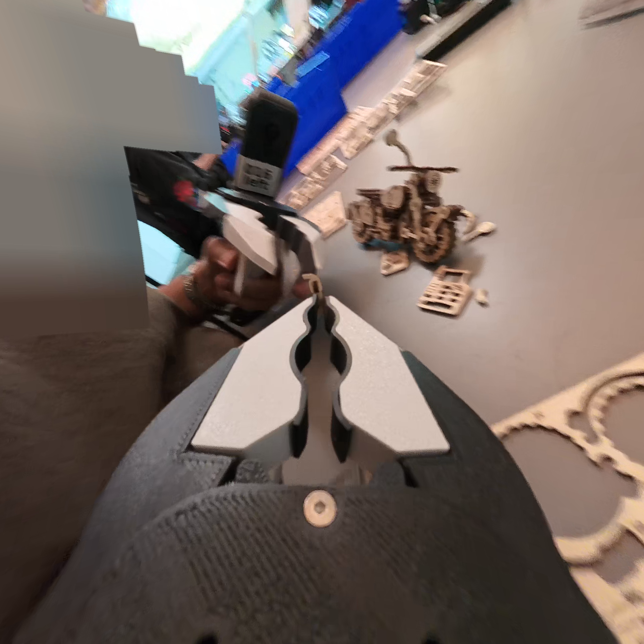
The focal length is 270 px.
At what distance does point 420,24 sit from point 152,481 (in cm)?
90.7

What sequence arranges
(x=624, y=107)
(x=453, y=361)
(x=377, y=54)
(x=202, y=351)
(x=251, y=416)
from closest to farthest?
1. (x=251, y=416)
2. (x=453, y=361)
3. (x=624, y=107)
4. (x=202, y=351)
5. (x=377, y=54)

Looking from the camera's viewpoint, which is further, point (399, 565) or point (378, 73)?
point (378, 73)

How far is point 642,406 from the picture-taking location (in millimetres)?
103

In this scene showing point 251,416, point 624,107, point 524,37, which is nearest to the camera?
point 251,416

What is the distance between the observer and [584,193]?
16.3 cm

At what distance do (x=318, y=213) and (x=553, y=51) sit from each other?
0.278 metres

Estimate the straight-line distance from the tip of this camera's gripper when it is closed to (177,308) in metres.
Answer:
0.241

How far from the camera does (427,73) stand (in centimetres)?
37.8

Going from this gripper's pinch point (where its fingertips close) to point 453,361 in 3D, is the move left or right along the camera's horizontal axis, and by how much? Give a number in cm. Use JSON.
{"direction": "right", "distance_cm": 7.6}

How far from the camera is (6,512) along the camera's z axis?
0.396 feet

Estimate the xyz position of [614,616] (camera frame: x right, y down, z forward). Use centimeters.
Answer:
(8.8, 8.9, 8.2)

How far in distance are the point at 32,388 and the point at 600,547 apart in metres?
0.267

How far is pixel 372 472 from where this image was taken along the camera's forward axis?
7.3 cm

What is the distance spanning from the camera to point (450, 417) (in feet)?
0.235

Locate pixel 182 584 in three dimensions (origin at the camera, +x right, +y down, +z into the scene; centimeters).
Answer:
(-2.1, 4.0, 4.1)

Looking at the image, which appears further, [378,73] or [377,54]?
[377,54]

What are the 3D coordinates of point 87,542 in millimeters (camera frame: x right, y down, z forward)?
(-42, 40, 49)

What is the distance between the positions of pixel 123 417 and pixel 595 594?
0.779 feet

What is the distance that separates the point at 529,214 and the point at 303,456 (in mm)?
220

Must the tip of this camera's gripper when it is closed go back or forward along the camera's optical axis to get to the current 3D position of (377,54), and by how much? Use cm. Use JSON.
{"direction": "forward", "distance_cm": 58.1}

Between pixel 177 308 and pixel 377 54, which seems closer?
pixel 177 308

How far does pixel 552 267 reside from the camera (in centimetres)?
15.1

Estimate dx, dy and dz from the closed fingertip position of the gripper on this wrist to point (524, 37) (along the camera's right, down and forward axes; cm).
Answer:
(22.9, -30.7, 15.3)

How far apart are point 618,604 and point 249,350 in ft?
0.456

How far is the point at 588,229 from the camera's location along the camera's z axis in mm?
150

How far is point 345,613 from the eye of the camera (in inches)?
1.52
